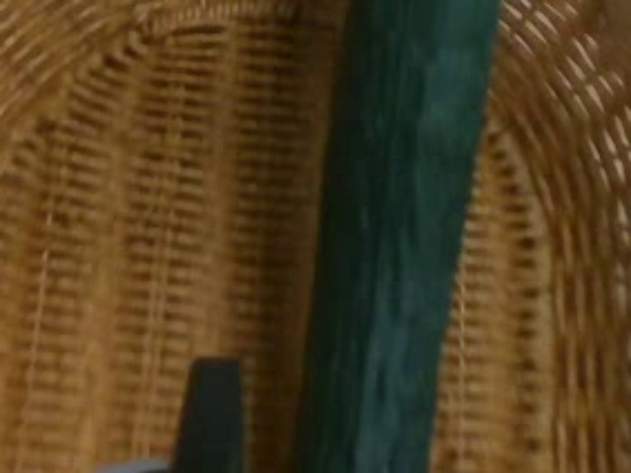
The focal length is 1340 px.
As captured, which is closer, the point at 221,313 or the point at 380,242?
the point at 380,242

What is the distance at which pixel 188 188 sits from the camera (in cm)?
40.0

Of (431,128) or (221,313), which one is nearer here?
(431,128)

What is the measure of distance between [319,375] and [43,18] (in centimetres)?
14.7

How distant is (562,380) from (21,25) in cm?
19.0

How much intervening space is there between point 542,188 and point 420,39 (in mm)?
90

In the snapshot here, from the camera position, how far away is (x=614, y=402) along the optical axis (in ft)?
1.189

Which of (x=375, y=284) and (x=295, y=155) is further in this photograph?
(x=295, y=155)

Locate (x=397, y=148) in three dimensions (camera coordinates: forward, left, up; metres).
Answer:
(0.319, -0.020, 0.021)

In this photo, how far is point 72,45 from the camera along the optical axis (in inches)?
16.07

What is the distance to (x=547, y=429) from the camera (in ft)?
1.215

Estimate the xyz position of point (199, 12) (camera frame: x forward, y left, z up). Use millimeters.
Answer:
(412, 36, 69)

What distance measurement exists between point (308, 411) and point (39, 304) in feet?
0.310

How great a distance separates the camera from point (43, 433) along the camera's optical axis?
14.89 inches

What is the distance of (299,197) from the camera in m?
0.398

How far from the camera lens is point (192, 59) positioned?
1.346 ft

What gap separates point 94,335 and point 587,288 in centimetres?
14.0

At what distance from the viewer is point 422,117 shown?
1.043 ft

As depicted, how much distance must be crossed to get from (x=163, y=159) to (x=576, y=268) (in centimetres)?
12.5

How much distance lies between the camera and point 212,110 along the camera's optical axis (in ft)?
1.334

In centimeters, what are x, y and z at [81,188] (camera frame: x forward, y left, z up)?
(40.1, 7.0, 1.4)
